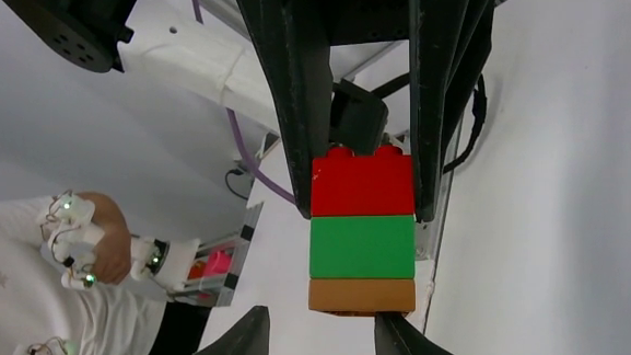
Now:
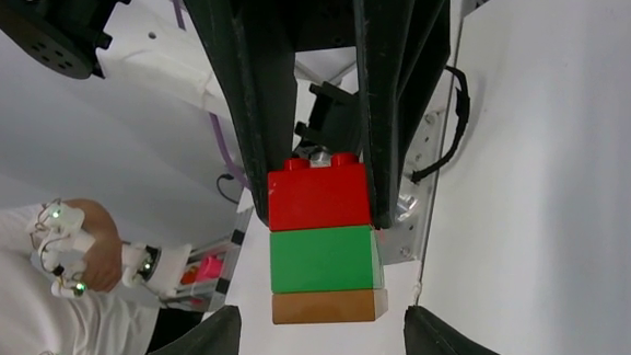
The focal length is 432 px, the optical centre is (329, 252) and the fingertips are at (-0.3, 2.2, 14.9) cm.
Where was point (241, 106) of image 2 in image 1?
[285, 97]
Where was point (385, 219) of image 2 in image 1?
[428, 211]
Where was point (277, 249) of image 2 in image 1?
[317, 234]
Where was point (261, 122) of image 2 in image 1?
[305, 112]
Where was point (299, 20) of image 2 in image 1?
[336, 14]
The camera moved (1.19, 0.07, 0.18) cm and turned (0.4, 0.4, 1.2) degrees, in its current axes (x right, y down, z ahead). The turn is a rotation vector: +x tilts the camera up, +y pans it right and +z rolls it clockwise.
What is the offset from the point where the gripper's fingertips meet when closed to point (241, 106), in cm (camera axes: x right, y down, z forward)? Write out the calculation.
Same point in image 1: (285, 97)
Lens distortion: small
Without the rotation = (285, 97) rotated by (-0.4, -0.4, -1.2) degrees = (279, 101)
Disparity in x = 279 − 241 = 38 px
Pixels from centre = 279 − 329 = -50 px
Depth = (focal length × move right − pixels from centre × move ahead) / disparity = (432 × 1.19 − (-50) × 0.18) / 38 = (514.08 − (-9)) / 38 = 523.08 / 38 = 13.8 cm
Right of the camera = (x − centre x) × depth / focal length = (241 − 329) × 13.8 / 432 = -2.8 cm
Down from the camera = (y − centre y) × depth / focal length = (106 − 252) × 13.8 / 432 = -4.7 cm
From the fingertips = (right, down, depth) − fingertips = (-2.8, -4.7, 13.8) − (-0.3, 2.2, 14.9) = (-2.5, -6.9, -1.1) cm
Would closing now pinch that exact spot? no
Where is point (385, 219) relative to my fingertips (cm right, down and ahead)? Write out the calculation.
Same point in image 1: (428, 211)
Lens distortion: small
Without the rotation = (428, 211) rotated by (-0.4, -0.4, -1.2) degrees = (424, 212)
Disparity in x = 424 − 385 = 39 px
Pixels from centre = 424 − 329 = 95 px
Depth = (focal length × move right − pixels from centre × move ahead) / disparity = (432 × 1.19 − 95 × 0.18) / 39 = (514.08 − 17.1) / 39 = 496.98 / 39 = 12.7 cm
Right of the camera = (x − centre x) × depth / focal length = (385 − 329) × 12.7 / 432 = 1.6 cm
Down from the camera = (y − centre y) × depth / focal length = (219 − 252) × 12.7 / 432 = -1.0 cm
From the fingertips = (right, down, depth) − fingertips = (1.6, -1.0, 12.7) − (-0.3, 2.2, 14.9) = (1.9, -3.2, -2.2) cm
Would closing now pinch that exact spot? no
